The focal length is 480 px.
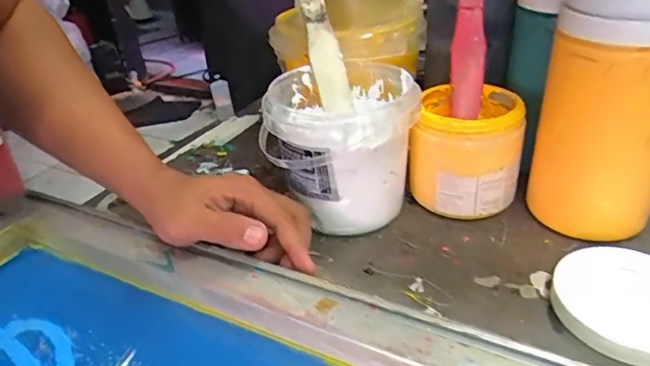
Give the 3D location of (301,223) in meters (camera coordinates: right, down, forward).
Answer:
(-0.018, 0.031, 0.367)

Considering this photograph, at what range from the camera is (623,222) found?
0.51 m

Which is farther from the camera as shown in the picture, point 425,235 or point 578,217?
point 578,217

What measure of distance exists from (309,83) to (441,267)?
0.20m

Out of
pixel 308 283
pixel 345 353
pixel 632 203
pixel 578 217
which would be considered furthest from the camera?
pixel 578 217

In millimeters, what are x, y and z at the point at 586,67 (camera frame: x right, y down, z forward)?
(183, -81, 332)

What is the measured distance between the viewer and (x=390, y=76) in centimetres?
41.2

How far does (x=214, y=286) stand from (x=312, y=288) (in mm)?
71

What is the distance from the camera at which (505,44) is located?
17.59 inches

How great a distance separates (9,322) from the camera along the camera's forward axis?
1.155 ft

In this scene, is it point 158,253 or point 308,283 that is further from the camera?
point 158,253

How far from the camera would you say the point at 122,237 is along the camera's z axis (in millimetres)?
396

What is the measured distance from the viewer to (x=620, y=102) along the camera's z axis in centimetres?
36.5

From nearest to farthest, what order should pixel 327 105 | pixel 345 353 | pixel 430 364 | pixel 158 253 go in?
pixel 430 364 < pixel 345 353 < pixel 158 253 < pixel 327 105

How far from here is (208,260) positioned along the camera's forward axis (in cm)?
36.0

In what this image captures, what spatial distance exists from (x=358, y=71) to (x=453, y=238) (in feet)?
0.56

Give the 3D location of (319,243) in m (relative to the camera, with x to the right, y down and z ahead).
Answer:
(-0.005, 0.052, 0.412)

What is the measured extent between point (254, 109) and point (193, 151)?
0.390 ft

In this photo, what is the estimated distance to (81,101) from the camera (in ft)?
1.32

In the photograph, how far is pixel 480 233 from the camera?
1.307 feet

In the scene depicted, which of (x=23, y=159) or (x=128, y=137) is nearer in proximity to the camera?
(x=128, y=137)

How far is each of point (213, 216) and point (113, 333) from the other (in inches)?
4.29

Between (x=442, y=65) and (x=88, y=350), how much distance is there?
0.38 m
